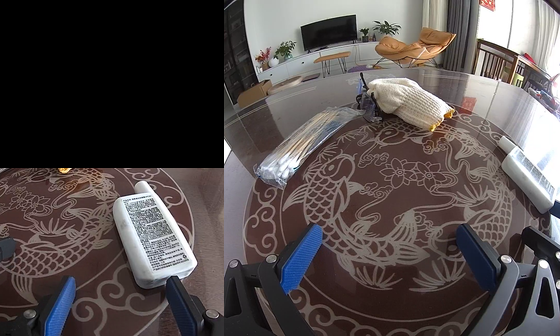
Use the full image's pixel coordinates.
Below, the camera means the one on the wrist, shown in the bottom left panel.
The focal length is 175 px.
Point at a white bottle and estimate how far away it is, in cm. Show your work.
Position in the image: (153, 235)
Endpoints: (123, 248), (176, 222)
Size in the image = sqrt((176 - 123)**2 + (248 - 222)**2) = 59 px
Actual size ~ 4.9 cm
Distance from the camera = focal length * actual size / size in the image = 175 * 4.9 / 59 = 14.5 cm
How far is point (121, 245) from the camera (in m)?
0.148
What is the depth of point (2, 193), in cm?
20.2
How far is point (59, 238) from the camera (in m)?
0.153
